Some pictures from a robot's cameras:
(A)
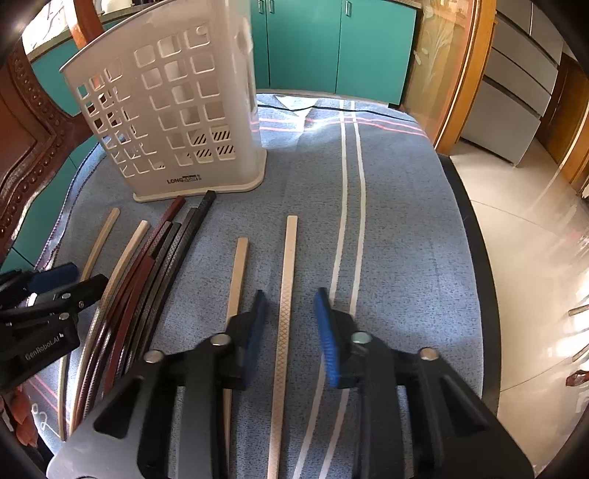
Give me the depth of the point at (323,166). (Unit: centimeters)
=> About 18.4 cm
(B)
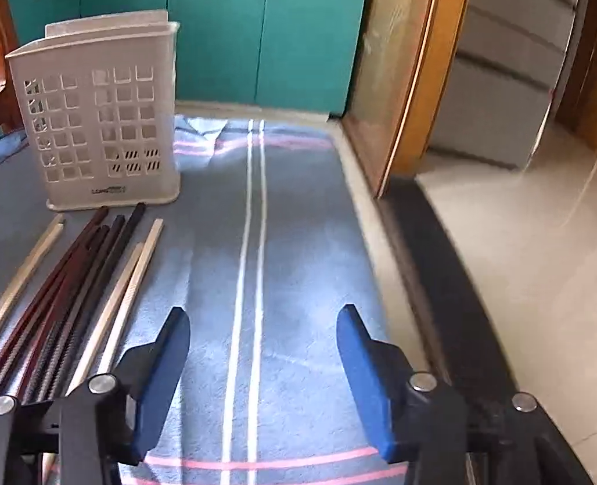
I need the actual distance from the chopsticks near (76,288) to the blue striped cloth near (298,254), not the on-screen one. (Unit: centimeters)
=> About 17.4 cm
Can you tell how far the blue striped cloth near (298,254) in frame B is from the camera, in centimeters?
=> About 28.3 cm
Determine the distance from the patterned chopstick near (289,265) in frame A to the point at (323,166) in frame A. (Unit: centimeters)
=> About 9.5 cm
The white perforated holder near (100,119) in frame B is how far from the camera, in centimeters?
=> About 24.9 cm
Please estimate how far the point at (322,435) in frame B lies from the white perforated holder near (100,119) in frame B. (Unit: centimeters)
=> About 28.1 cm
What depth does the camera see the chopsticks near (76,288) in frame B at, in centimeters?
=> About 22.6 cm
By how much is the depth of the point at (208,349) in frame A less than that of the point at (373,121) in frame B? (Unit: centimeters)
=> 121.2 cm
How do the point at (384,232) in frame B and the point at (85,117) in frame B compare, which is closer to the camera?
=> The point at (85,117) in frame B
